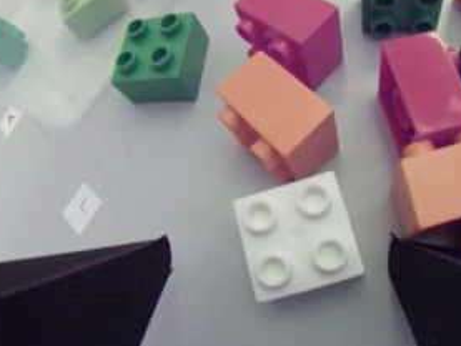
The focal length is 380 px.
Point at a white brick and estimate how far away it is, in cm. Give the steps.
Position in the image: (298, 235)
Endpoints: (243, 252), (351, 221)
Apparent size = sqrt((351 - 243)^2 + (252 - 221)^2) = 112 px
Actual size ≈ 3.2 cm
Distance from the camera = focal length * actual size / apparent size = 380 * 3.2 / 112 = 10.9 cm
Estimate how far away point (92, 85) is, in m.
0.161
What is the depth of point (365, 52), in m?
0.142
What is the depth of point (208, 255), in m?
0.127
